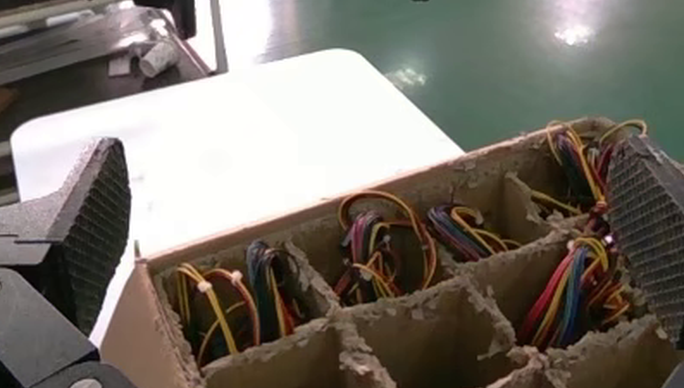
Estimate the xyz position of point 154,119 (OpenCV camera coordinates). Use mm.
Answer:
(-279, -111, 1101)

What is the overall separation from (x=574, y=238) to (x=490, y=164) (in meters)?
0.090

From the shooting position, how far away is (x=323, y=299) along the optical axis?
0.492 meters

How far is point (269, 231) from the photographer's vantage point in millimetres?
531

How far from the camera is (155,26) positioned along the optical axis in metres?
1.993

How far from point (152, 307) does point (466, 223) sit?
9.72 inches

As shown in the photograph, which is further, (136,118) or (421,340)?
(136,118)

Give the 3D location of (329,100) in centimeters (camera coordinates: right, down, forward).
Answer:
(-1.9, -14.2, 112.8)

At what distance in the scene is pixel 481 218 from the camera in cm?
59.5

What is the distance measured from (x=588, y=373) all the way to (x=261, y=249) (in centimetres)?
21.4

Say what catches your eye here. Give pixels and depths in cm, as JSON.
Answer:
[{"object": "cardboard box", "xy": [167, 345], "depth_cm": 43.6}]

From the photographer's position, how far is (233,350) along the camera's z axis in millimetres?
455

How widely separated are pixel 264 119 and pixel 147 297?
25.28 inches

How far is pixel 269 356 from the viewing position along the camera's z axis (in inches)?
18.09

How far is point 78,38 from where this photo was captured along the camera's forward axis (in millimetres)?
1976

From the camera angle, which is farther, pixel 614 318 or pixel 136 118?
pixel 136 118

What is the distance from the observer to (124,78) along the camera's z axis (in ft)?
5.881
